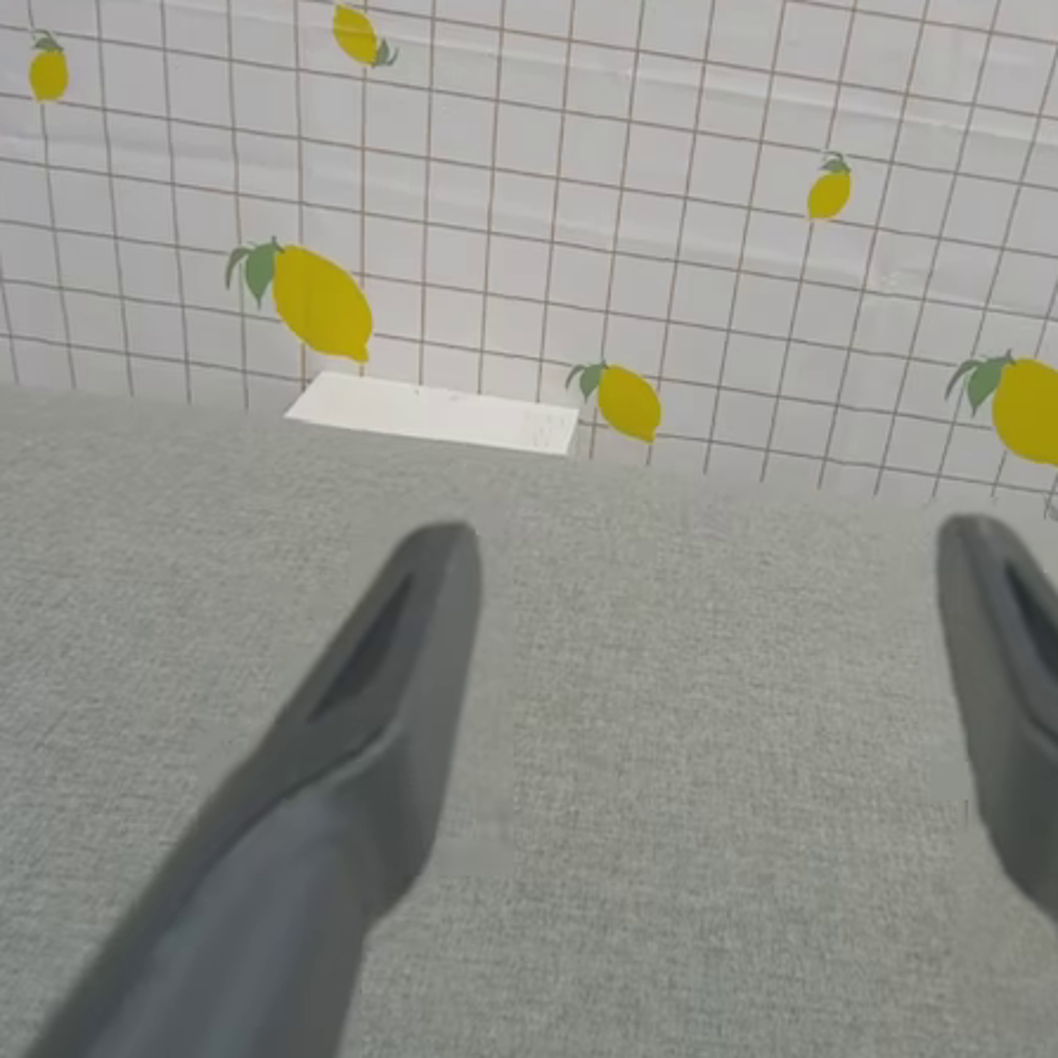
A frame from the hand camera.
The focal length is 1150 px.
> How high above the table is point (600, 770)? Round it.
Roughly 0 centimeters
